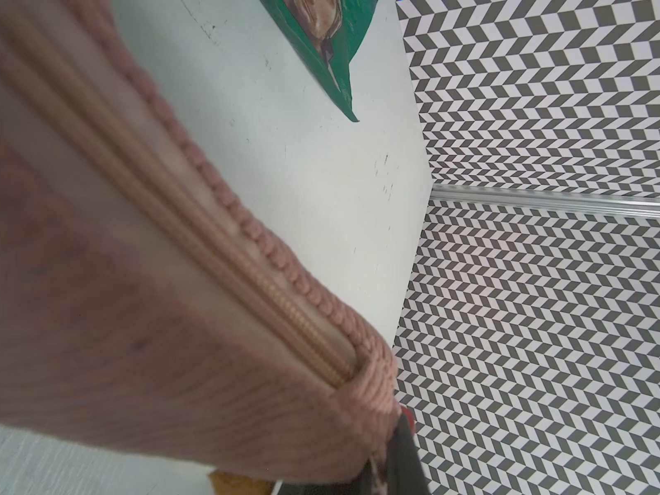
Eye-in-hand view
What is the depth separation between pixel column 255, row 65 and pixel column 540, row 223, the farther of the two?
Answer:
It's 46.2cm deeper.
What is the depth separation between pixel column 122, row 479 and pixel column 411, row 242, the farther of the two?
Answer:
It's 56.4cm deeper.
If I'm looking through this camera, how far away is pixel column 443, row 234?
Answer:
Somewhere near 79.2cm.
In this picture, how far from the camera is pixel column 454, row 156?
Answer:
Close to 70.3cm.
